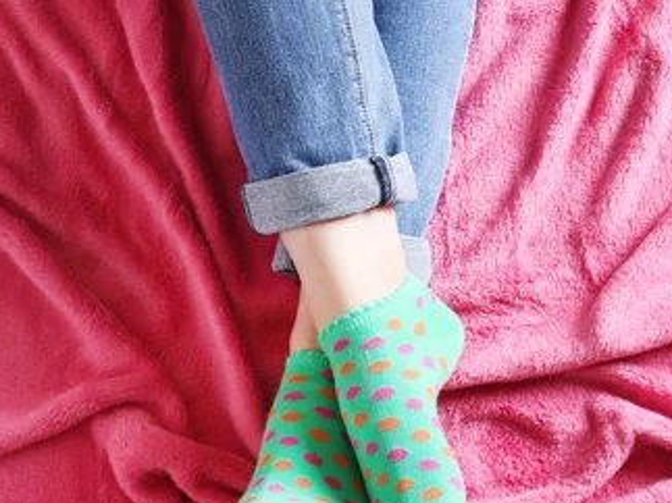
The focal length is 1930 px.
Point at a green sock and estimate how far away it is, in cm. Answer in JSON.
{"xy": [402, 429], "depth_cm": 134.5}
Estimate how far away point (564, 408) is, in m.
1.523
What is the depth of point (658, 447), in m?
1.503
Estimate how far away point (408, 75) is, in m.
1.484
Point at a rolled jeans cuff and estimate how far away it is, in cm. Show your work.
Pixel: (329, 192)
Edge pixels: (244, 210), (412, 173)
Apparent size = sqrt((412 - 244)^2 + (210 - 173)^2) = 172 px
True size ≈ 12.3 cm
Distance = focal length * true size / apparent size = 1930 * 12.3 / 172 = 138.0 cm
